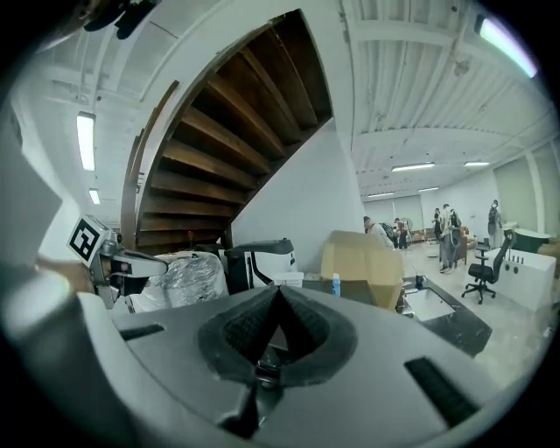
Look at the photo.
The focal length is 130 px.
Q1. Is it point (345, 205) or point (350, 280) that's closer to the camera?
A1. point (350, 280)

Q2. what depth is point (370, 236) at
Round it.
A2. 1.1m

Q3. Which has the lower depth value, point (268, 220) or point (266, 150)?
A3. point (266, 150)

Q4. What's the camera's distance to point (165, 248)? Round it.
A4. 1.4m

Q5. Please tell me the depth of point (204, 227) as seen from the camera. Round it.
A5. 1.6m

